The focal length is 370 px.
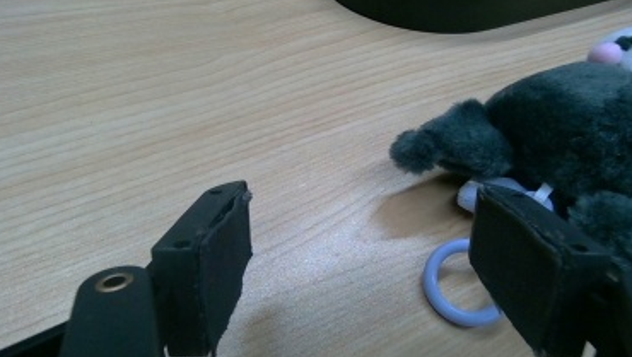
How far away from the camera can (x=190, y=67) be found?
0.649ft

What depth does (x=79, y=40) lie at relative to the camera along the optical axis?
21.0 centimetres

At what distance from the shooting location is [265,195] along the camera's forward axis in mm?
146

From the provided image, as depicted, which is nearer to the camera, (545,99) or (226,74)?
(545,99)

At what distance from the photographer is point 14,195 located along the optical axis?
5.58 inches

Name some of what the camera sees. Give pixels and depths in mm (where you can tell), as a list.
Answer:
- pale ring (460, 284)
- dark plush toy (595, 135): 109 mm

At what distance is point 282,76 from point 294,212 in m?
0.09

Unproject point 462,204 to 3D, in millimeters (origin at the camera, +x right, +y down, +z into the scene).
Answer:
(55, 10, 137)

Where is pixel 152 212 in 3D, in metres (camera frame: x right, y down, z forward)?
(-0.060, 0.013, 0.139)

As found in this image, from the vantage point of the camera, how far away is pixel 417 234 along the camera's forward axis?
0.448 ft

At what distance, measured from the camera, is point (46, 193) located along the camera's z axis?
14.3 centimetres

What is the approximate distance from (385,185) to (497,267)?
0.07 m

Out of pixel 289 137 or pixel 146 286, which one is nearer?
pixel 146 286

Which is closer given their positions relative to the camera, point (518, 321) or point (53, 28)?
point (518, 321)

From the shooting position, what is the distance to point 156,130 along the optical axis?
0.547ft

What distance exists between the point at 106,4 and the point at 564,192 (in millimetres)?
268

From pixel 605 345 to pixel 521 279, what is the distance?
0.02m

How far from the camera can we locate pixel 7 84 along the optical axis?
18.3 centimetres
